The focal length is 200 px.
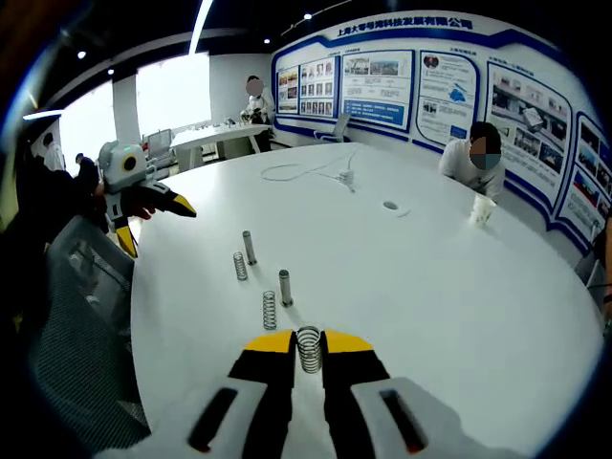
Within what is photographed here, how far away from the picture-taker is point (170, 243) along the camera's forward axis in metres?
0.347

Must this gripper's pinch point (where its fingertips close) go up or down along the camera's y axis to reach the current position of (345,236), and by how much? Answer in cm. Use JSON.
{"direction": "up", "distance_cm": 5.9}

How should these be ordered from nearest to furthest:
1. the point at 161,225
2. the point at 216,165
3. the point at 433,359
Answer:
the point at 433,359, the point at 161,225, the point at 216,165

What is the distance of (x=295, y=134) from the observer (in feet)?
12.324

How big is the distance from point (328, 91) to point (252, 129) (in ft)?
5.002

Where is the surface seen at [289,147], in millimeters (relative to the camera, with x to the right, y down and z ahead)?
(-448, -1938, 4138)

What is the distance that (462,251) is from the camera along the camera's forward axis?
343mm

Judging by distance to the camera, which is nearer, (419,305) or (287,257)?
(419,305)

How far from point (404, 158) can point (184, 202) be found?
105.7 centimetres

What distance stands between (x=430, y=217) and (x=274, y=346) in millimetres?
507

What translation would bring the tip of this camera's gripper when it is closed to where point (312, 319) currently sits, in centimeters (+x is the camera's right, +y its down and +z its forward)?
(-0.1, 4.4, 11.2)

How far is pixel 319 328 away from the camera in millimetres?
227

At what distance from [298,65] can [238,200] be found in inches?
152.73

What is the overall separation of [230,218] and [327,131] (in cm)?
308.3

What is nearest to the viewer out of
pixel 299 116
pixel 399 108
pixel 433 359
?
pixel 433 359

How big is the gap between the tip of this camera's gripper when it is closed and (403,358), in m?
0.150

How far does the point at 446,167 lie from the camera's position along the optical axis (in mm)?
1025

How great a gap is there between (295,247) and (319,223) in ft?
0.297

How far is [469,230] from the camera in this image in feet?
1.342

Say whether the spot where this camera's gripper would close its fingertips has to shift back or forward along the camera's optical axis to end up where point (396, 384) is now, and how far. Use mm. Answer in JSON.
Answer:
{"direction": "back", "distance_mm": 76}

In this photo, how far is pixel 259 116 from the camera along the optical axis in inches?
94.16

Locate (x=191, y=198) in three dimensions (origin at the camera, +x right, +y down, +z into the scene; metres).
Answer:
(-0.345, -0.108, 0.511)

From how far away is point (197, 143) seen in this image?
1.717 meters

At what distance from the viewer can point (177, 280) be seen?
27.3 centimetres

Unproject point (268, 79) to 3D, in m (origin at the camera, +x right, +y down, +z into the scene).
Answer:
(-0.982, -3.702, 3.665)

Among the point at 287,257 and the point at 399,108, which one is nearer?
the point at 287,257
